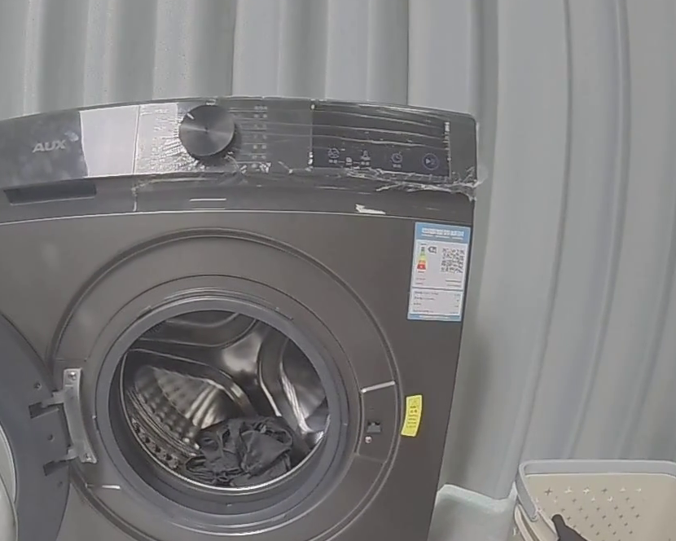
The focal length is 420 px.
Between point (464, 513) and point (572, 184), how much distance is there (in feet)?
2.974

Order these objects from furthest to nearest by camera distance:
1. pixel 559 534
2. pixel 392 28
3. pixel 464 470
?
pixel 464 470 → pixel 392 28 → pixel 559 534

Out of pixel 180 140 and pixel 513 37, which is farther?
pixel 513 37

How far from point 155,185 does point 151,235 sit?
55 millimetres

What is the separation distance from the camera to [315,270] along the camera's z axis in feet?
1.581

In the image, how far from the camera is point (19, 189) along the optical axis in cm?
42.9

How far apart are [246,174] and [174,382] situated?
459 millimetres

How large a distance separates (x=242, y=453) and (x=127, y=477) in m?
0.187

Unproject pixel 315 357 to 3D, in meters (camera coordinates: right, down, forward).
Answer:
(-0.026, 0.101, 0.489)

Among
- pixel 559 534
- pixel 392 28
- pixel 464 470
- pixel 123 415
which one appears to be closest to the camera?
pixel 559 534

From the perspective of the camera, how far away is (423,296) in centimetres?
49.1

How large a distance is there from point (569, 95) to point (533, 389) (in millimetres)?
740

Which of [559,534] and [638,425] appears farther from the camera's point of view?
[638,425]

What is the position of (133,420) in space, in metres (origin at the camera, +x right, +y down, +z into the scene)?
(-0.301, 0.210, 0.546)

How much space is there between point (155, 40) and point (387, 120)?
818 mm

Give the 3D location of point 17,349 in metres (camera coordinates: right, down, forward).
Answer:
(-0.350, 0.070, 0.384)

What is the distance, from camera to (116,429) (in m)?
0.484

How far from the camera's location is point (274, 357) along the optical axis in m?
0.770

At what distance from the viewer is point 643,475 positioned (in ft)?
2.087

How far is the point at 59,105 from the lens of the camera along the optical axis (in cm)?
92.5

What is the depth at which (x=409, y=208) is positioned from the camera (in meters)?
0.481

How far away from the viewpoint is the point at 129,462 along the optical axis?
484 millimetres

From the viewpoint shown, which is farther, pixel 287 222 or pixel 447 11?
pixel 447 11
